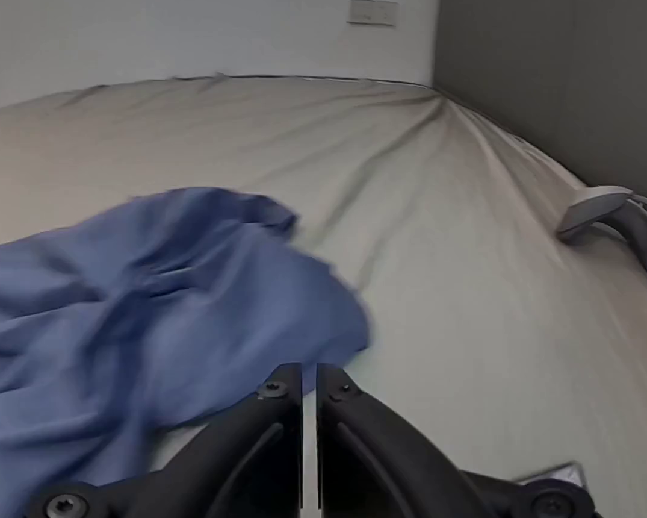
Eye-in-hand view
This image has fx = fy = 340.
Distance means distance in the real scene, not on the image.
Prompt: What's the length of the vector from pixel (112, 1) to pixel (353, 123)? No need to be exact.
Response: 1054 mm

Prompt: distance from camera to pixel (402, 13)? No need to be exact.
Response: 982 mm

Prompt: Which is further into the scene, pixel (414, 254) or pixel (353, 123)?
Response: pixel (353, 123)

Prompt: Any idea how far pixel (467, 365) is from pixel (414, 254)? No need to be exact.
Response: 134 mm

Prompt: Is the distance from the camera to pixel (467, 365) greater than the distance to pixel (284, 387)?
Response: yes

